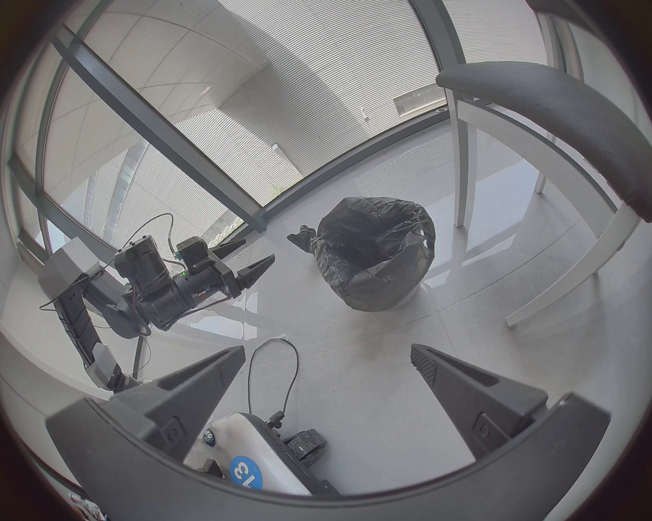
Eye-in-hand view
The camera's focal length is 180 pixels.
the surface at 196,150 → the surface at 319,415 length ... 126.4 centimeters
deeper of the surface at 372,366 and the surface at 379,131 ... the surface at 379,131
depth to the surface at 303,370 ... 48.3 centimeters
less depth (the surface at 269,174 vs the surface at 319,415) ... the surface at 319,415
closer: the surface at 196,150 or the surface at 192,211 ... the surface at 196,150
